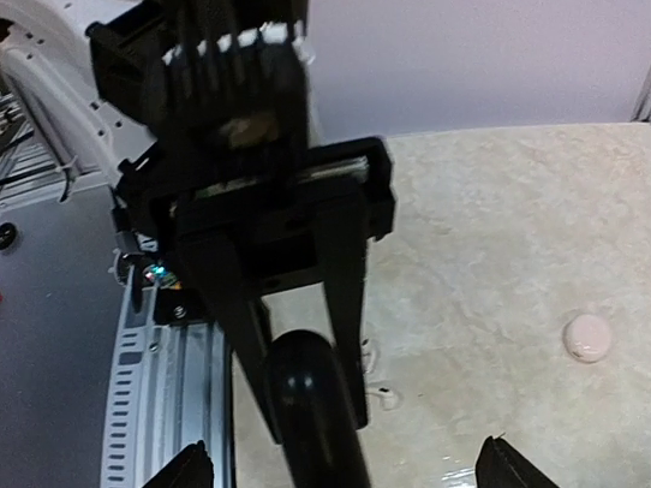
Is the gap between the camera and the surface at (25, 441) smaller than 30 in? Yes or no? yes
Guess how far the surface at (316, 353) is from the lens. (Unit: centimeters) approximately 11.9 cm
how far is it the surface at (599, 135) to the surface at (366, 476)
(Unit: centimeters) approximately 64.7 cm
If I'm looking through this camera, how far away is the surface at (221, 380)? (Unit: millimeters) approximately 367 mm
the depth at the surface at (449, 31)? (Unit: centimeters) approximately 49.0 cm
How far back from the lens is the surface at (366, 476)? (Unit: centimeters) approximately 10.9 cm
